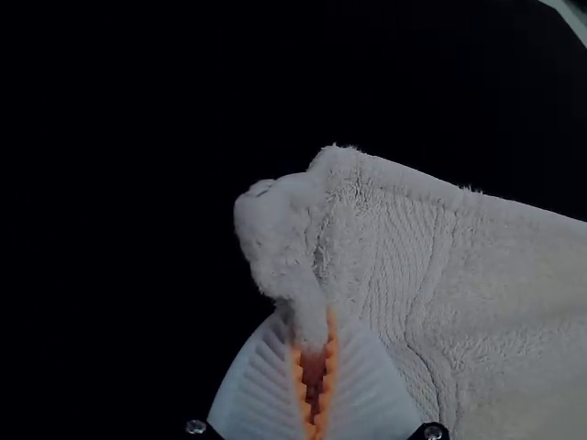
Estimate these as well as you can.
Query: What's the depth to pixel (532, 47)?
A) 56.6 centimeters
B) 12.3 centimeters
C) 26.4 centimeters
D) 5.8 centimeters
Result: A
Query: Where along the depth axis is pixel (547, 51), counting from the camera?
A) 58.7 centimeters
B) 211.7 centimeters
C) 111.5 centimeters
Result: A
Query: Tell me the distance from the viewpoint to pixel (574, 103).
A) 31.9 centimeters
B) 146.2 centimeters
C) 88.0 centimeters
D) 53.0 centimeters
Result: D
Query: How far does the camera sit from pixel (505, 18)?
A) 58.4 centimeters
B) 100.6 centimeters
C) 33.9 centimeters
D) 19.7 centimeters
Result: A
Query: How far is pixel (538, 85) away from pixel (547, 51)?
A) 13.3 centimeters
B) 7.6 centimeters
Result: A
